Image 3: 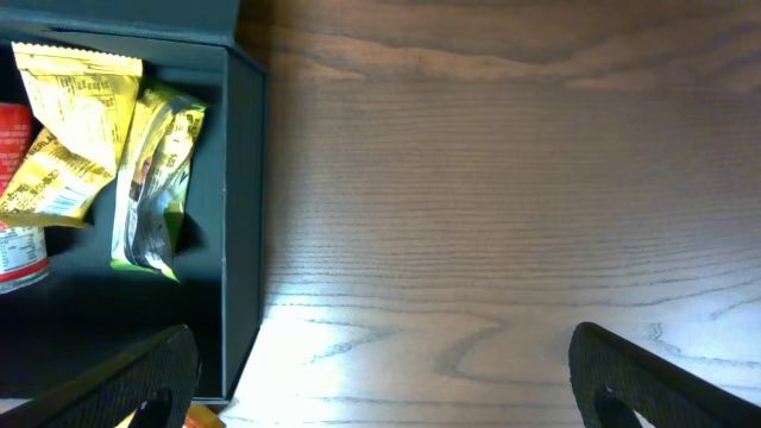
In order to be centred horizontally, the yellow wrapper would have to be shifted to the right.
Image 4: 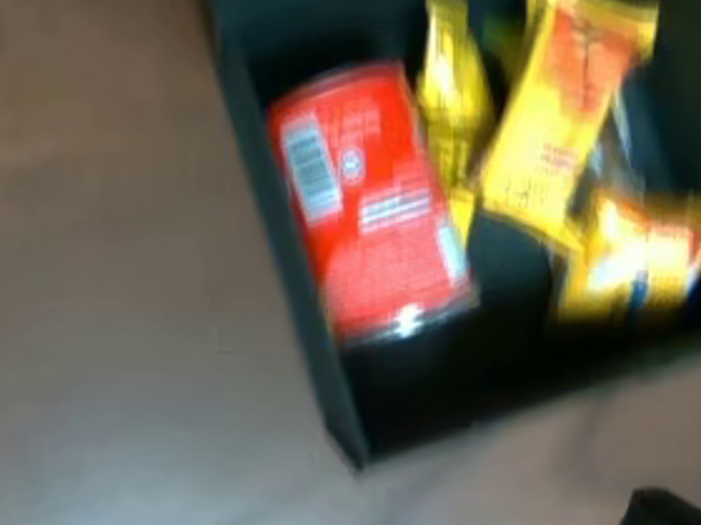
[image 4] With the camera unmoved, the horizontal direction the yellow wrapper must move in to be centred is left.
